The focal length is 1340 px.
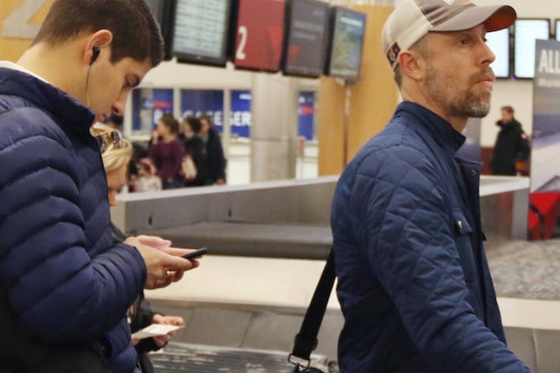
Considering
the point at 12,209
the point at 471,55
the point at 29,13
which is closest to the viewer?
the point at 12,209

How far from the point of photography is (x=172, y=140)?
16155 millimetres

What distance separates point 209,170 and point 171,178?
1231 mm

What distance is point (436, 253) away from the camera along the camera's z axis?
6.97 ft

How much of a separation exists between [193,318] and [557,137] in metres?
5.54

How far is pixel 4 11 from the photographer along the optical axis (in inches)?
238

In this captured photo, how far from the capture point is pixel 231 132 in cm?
2320

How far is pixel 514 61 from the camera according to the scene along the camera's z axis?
1950cm

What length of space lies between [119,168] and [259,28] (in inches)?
281

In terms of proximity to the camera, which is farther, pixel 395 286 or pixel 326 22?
pixel 326 22

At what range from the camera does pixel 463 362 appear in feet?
6.81

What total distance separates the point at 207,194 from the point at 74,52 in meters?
5.54

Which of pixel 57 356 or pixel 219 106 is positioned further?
pixel 219 106

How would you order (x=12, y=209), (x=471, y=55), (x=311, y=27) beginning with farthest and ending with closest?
(x=311, y=27) → (x=471, y=55) → (x=12, y=209)

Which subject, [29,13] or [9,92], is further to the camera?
[29,13]

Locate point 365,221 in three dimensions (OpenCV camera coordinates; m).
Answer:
(0.14, 0.06, 2.20)

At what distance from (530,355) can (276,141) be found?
13.0 meters

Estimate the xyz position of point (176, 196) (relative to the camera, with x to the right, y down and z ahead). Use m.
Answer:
(-0.55, 0.06, 7.13)

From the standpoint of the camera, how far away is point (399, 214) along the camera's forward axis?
215cm

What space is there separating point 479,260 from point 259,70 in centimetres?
933

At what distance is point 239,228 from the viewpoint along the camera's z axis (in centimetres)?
724

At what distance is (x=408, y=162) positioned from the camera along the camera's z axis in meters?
2.19

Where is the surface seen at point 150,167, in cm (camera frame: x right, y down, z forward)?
(-150, -22, 1567)
